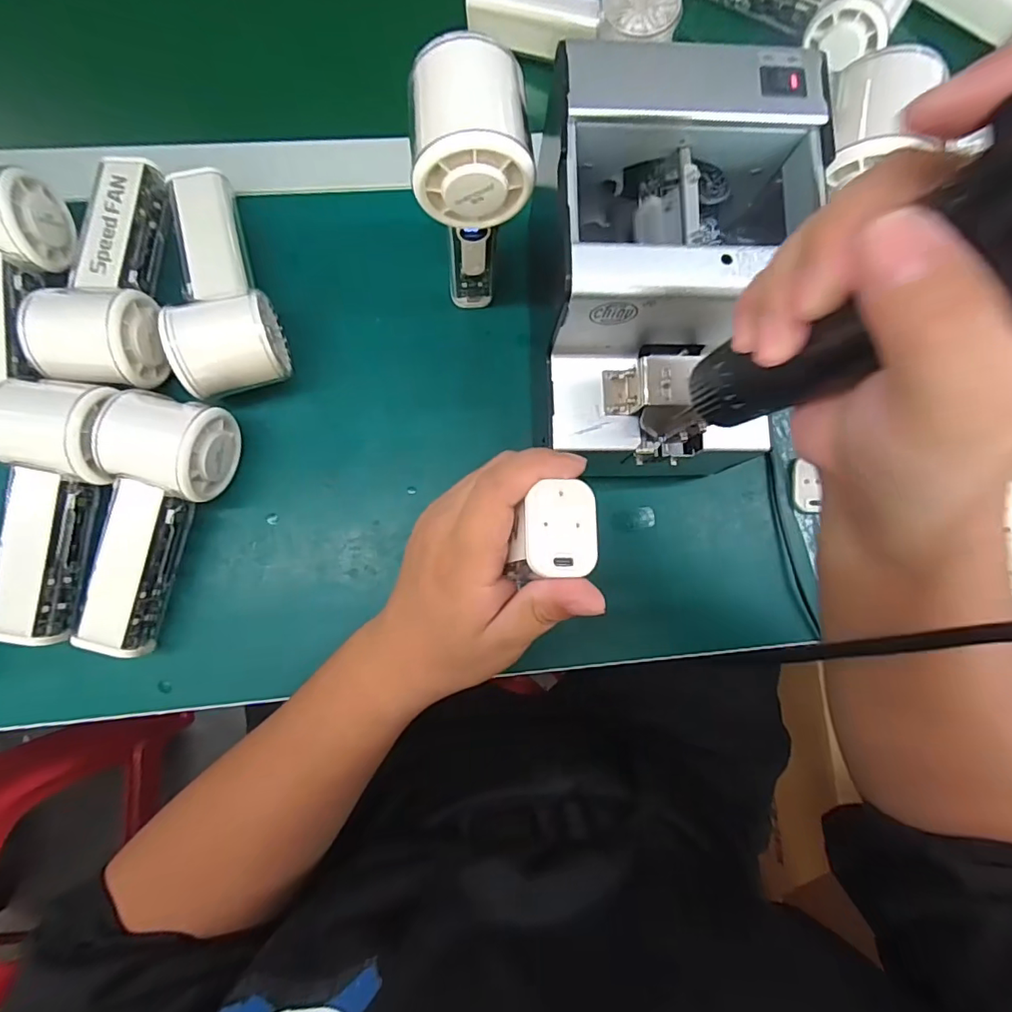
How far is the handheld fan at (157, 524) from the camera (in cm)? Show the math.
Endpoints: (174, 401), (120, 659)
Real size ≈ 15.5 cm
Size in pixels = √((174 − 120)² + (659 − 401)²) = 264 px
Focal length ≈ 530 px
Distance from the camera = focal length × real size / size in pixels = 530 × 15.5 / 264 = 31.1 cm
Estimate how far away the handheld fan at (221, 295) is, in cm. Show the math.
Endpoints: (173, 173), (253, 389)
Real size ≈ 14.0 cm
Size in pixels = √((253 − 173)² + (389 − 173)²) = 230 px
Distance from the camera = focal length × real size / size in pixels = 530 × 14.0 / 230 = 32.3 cm
